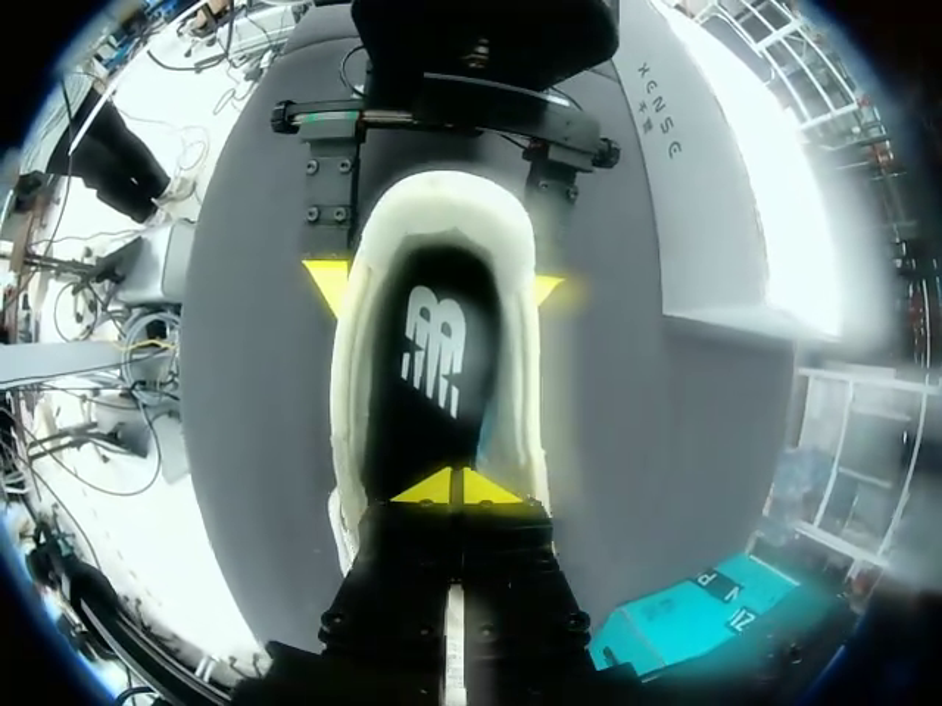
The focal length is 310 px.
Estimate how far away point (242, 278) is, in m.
0.17
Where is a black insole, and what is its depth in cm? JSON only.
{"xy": [439, 312], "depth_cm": 14.0}
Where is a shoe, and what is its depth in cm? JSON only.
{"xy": [436, 341], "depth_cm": 14.0}
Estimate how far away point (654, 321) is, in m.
0.21
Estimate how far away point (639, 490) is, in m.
0.21
